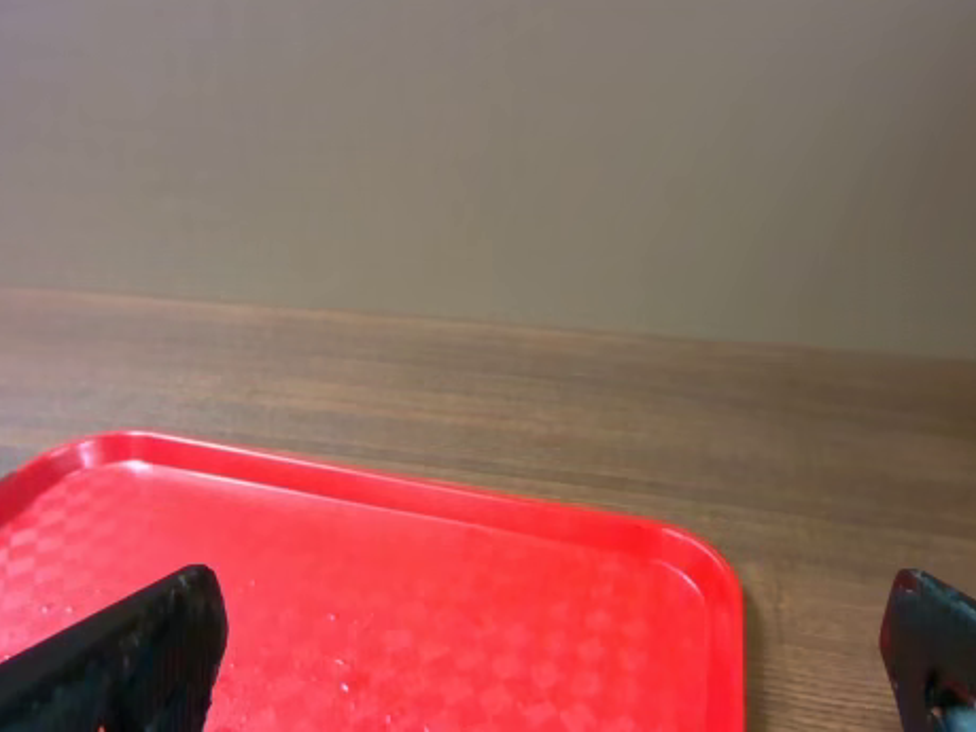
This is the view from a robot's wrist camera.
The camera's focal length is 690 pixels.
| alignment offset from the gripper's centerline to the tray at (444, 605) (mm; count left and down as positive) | [54, 180] |
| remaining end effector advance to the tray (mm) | 178 |
